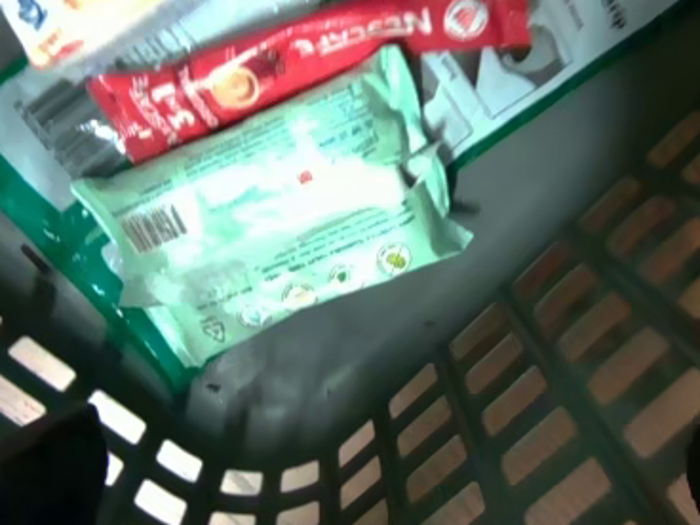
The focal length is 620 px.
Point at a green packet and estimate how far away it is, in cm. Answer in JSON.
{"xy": [284, 212], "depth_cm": 22.2}
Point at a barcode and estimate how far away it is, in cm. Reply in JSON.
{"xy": [153, 227], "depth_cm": 22.3}
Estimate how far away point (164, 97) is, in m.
0.215
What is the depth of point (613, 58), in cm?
24.0
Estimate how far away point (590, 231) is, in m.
0.236
